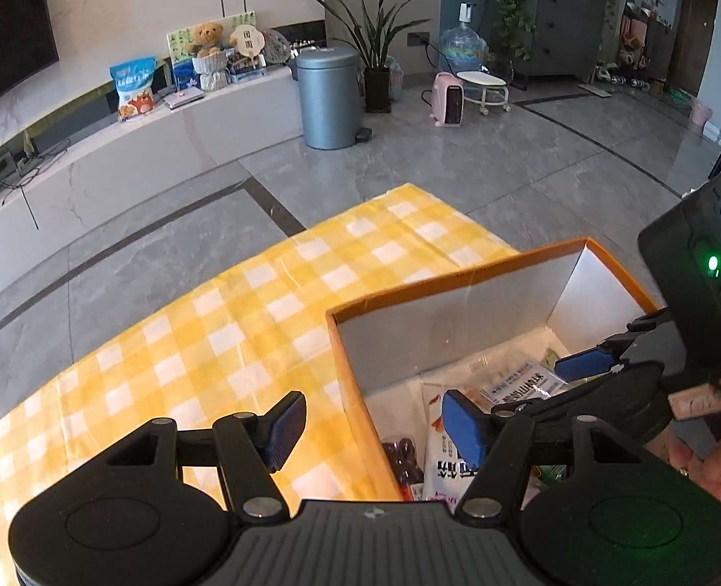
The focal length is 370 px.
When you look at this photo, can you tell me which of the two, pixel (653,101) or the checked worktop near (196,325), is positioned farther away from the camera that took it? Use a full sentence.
Given pixel (653,101) and the checked worktop near (196,325), the farther one from the lens is pixel (653,101).
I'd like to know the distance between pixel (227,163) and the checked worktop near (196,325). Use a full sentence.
Going straight from pixel (227,163) to the checked worktop near (196,325) covers 1.27 metres.
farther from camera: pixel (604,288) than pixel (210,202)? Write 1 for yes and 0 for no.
0
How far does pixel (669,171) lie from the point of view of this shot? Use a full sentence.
The photo places pixel (669,171) at a depth of 1.47 metres.
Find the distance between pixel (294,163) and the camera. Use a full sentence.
The z-distance from the camera to pixel (294,163) is 1.37 metres.
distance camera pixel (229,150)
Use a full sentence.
Seen from the camera, pixel (229,150) lies at a depth of 1.38 metres.
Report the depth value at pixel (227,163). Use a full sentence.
In camera coordinates, pixel (227,163) has a depth of 1.40 metres.
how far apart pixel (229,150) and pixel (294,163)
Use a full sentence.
The direct distance between pixel (229,150) and pixel (294,163) works out to 0.29 metres.
